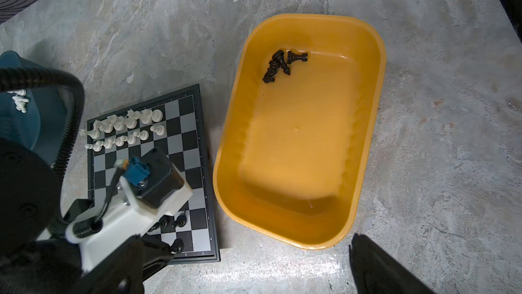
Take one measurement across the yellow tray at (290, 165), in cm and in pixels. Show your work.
Real size ≈ 24.7 cm
Edges: (274, 237), (322, 15)
Apparent size = √((322 - 274)² + (237 - 15)²) = 227 px
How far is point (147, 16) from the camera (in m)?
0.427
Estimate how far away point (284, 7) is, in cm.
33.7
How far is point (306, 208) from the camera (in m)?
0.285
